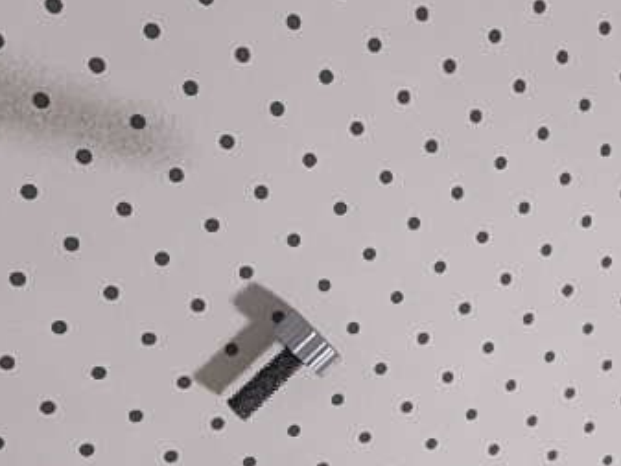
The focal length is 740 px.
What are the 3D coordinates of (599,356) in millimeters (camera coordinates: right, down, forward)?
(96, 40, 231)

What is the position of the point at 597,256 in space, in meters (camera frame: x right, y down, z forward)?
(0.091, 0.007, 0.226)

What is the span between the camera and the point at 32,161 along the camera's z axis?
191 millimetres

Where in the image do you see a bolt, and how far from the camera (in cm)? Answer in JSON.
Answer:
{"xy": [284, 363], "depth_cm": 19.9}

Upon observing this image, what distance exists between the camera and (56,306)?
7.76 inches

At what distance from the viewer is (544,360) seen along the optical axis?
0.228m

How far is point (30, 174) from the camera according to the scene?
19.2 cm

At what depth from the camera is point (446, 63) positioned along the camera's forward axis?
207mm

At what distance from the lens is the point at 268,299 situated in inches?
8.17

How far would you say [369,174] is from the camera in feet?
0.681

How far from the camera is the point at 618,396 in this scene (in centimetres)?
23.5
